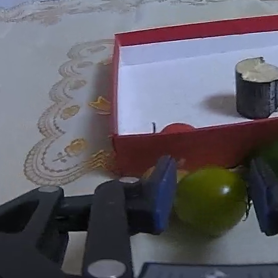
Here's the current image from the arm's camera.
Q1. I need to know which is nearer the camera, the red tomato located at (x=176, y=129) or the green tomato located at (x=209, y=199).
A1. the green tomato

Q2. Tell me the distance from the camera to the spot at (x=153, y=158).
A2. 20.9 cm

Q3. How far into the scene is the spot at (x=223, y=102), counting from the camera?
A3. 28.3 cm

Q4. Pick the farther one: the spot at (x=187, y=29) or the spot at (x=254, y=103).
A4. the spot at (x=187, y=29)

Q5. Please compute the straight-line distance between the red tomato located at (x=176, y=129) and the spot at (x=153, y=158).
A5. 2.1 cm

